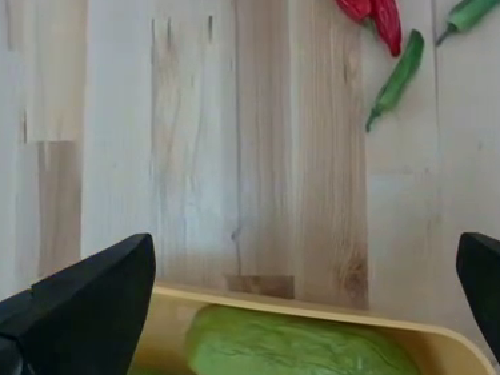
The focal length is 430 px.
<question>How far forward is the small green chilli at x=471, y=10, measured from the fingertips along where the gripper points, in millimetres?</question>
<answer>174 millimetres.</answer>
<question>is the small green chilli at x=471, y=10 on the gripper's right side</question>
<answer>Yes.</answer>
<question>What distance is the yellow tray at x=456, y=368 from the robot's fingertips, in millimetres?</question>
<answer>136 millimetres.</answer>
